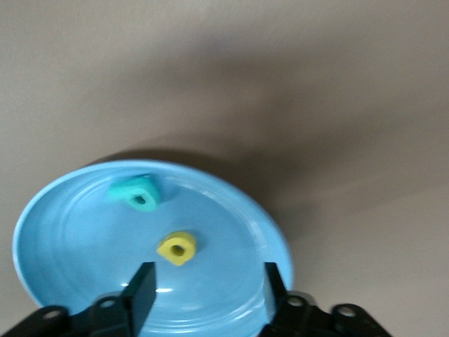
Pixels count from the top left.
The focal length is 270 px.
In the tool frame, the blue plate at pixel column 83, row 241 is offset from the fingertips by 9.6 cm left, 0.7 cm up and 3.7 cm forward.
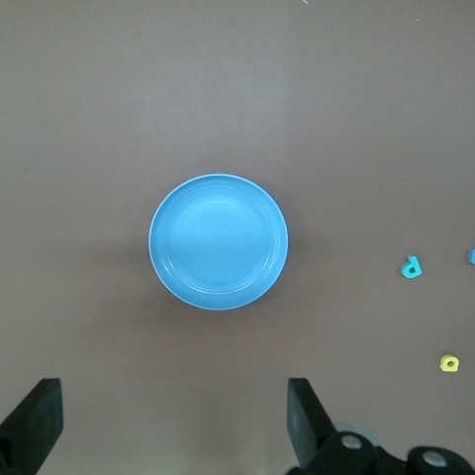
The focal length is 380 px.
In the tool frame, the blue plate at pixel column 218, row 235 is offset from the fingertips by 3.6 cm right, 3.8 cm up and 39.6 cm forward.
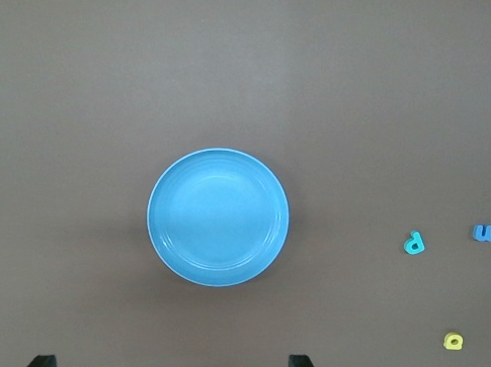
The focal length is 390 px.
In the tool frame, the blue plate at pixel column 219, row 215 is offset from the fingertips by 3.9 cm right, 2.7 cm up and 40.0 cm forward.
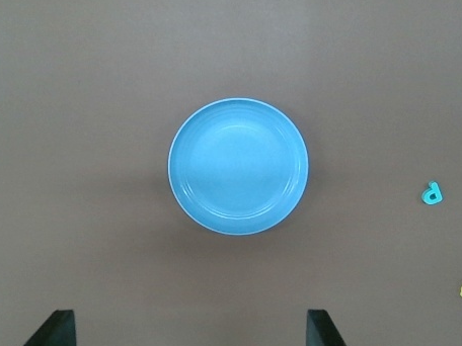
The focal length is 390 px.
In the tool frame, the blue plate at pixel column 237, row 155 is offset from the fingertips by 3.9 cm right, 4.8 cm up and 40.6 cm forward.
